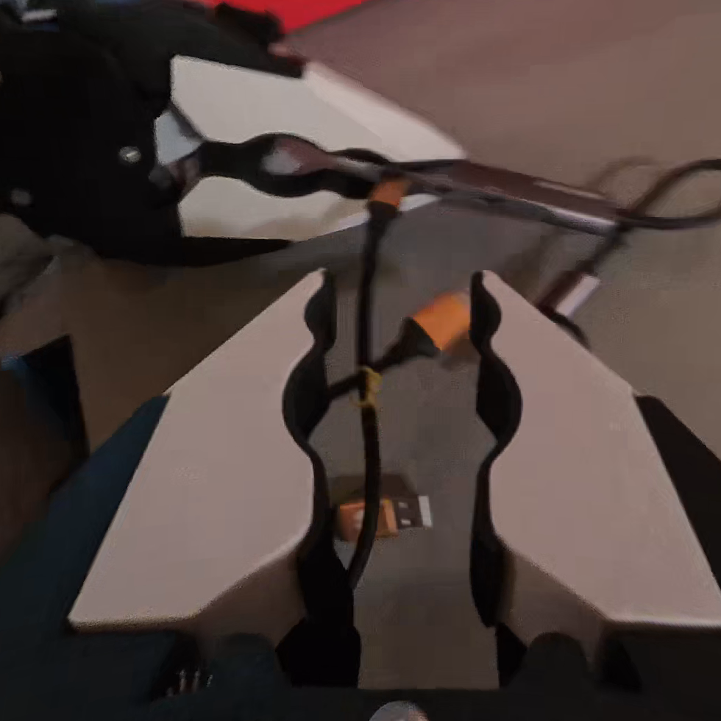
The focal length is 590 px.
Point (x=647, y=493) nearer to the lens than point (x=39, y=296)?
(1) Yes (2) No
1
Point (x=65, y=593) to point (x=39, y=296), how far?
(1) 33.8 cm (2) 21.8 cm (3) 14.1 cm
1
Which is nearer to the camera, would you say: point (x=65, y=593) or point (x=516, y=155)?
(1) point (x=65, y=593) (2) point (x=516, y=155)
1
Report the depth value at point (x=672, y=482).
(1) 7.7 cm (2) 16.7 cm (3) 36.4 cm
1
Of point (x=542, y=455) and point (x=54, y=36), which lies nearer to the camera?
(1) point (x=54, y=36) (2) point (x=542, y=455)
2
